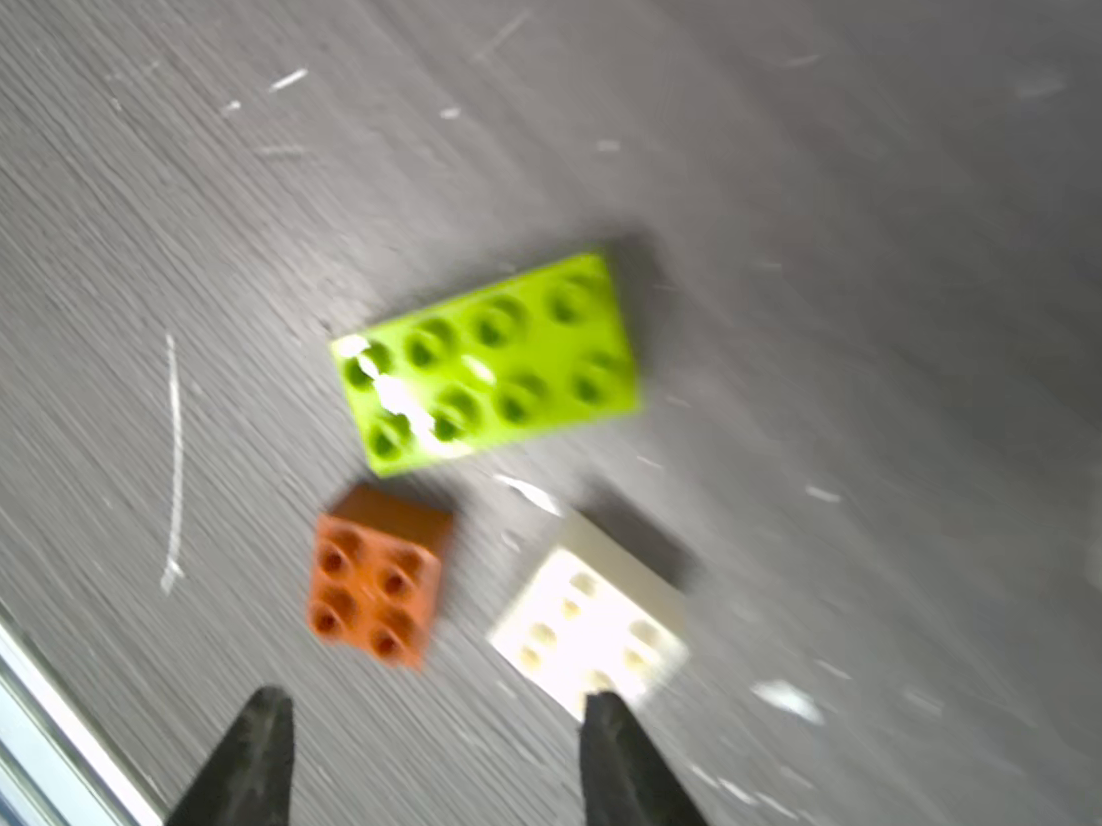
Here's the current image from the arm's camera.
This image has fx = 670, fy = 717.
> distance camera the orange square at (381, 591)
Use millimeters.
about 159 mm
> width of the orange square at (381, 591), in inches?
about 1.3 in
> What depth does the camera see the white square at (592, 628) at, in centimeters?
about 14.8 cm
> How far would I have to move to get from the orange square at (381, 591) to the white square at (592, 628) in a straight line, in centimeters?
about 4.9 cm
